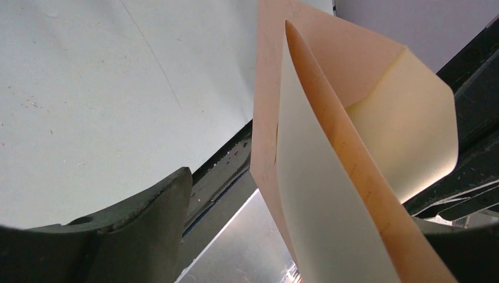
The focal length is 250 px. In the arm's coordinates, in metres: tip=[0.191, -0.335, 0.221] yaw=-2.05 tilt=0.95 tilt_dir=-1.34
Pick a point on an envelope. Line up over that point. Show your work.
Envelope: at (323, 154)
Where the gripper would land: (116, 120)
Error right in the image: about -0.036 m (measured in the arm's xy plane; from this camera angle, the point appears right of the landing spot)
Error up in the image: about 0.039 m (measured in the arm's xy plane; from this camera angle, the point appears below the landing spot)
Image right, in the arm's axes = (cos(yaw), sin(yaw)) = (cos(-2.05), sin(-2.05)) = (-0.461, -0.887)
Image up, in the arm's axes = (-sin(yaw), cos(yaw)) = (0.887, -0.461)
Move = error right * image right + error up * image up = -0.036 * (-0.461, -0.887) + 0.039 * (0.887, -0.461) = (0.051, 0.014) m
Goal = tip + move = (0.191, -0.335) + (0.051, 0.014) = (0.242, -0.321) m
Distance to move = sqrt(0.051^2 + 0.014^2) = 0.053 m
Lined up to begin with (within 0.02 m)? 0.053 >= 0.02, so no
